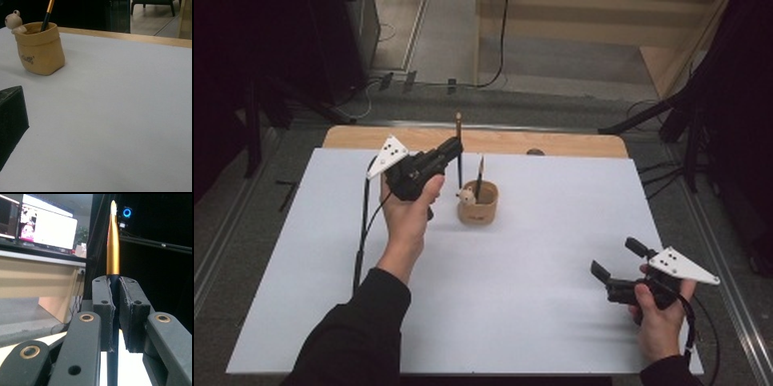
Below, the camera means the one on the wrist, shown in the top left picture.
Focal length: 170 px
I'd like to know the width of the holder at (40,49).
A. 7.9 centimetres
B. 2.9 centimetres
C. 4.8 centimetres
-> A.
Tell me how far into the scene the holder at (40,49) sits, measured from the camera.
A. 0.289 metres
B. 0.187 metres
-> A.
